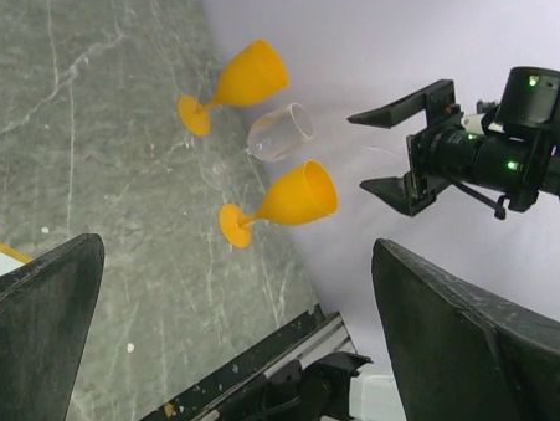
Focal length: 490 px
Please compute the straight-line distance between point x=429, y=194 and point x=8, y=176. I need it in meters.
0.477
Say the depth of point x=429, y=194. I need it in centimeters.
60.0
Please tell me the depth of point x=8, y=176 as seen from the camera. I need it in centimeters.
48.3
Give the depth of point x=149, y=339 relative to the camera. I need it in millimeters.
559
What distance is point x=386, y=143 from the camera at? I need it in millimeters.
846
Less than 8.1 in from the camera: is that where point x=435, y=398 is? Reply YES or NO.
YES
